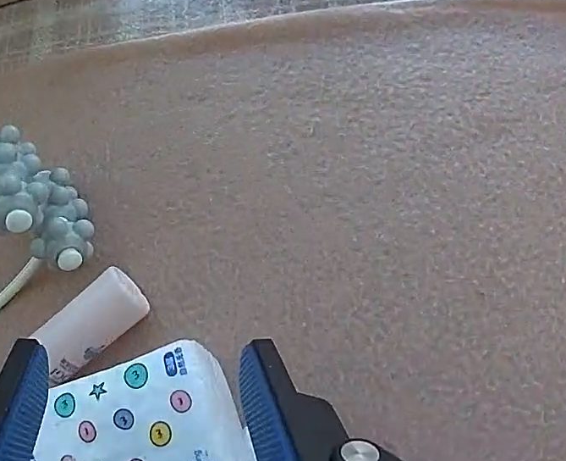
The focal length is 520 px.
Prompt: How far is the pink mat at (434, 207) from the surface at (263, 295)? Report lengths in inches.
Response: Estimated: 2.6 inches.

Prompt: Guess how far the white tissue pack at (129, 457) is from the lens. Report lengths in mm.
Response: I'd say 132 millimeters.

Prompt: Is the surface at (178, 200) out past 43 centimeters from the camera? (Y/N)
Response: N.

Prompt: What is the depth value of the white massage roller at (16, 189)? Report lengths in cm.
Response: Depth: 14.5 centimeters.

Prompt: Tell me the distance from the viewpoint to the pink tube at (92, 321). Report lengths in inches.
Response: Approximately 6.2 inches.

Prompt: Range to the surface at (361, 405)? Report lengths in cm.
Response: It's 16.0 centimeters away.

